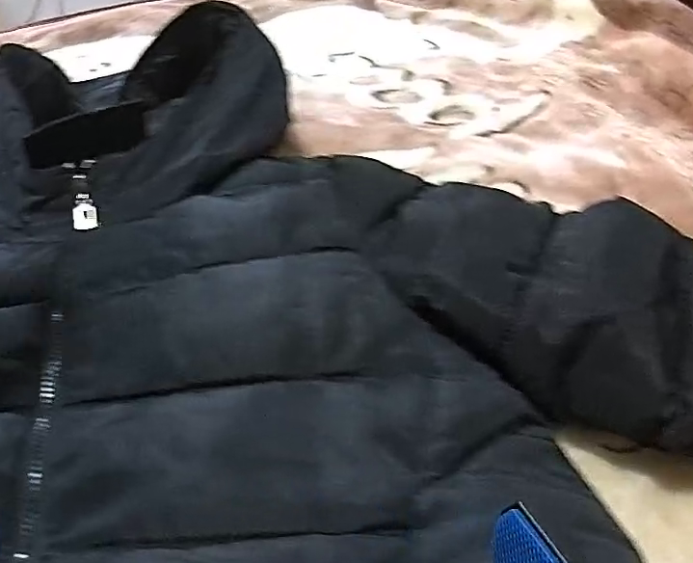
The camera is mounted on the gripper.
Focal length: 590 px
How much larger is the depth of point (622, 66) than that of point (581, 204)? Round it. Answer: 8 inches.
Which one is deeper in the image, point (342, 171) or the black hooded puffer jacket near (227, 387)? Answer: Point (342, 171).
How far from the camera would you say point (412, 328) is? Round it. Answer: 12 inches.
